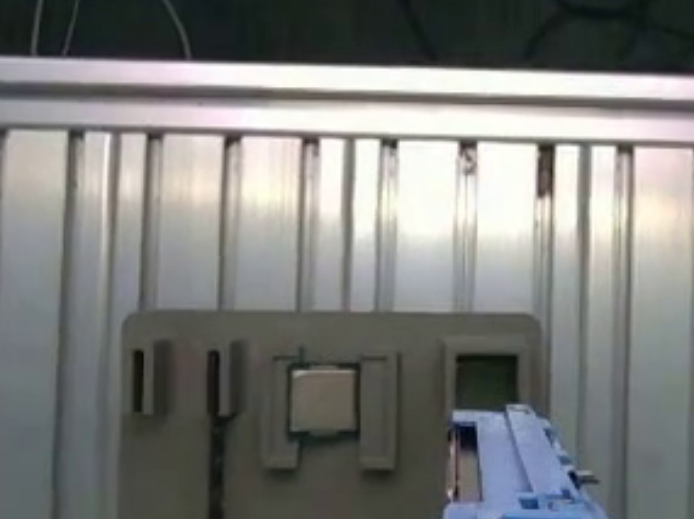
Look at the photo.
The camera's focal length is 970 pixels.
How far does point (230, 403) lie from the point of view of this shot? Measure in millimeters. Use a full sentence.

The range from the camera to point (230, 403) is 467 mm.

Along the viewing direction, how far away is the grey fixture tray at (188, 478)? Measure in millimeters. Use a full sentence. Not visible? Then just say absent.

The picture puts the grey fixture tray at (188, 478) at a depth of 486 mm.

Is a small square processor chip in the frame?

Yes.

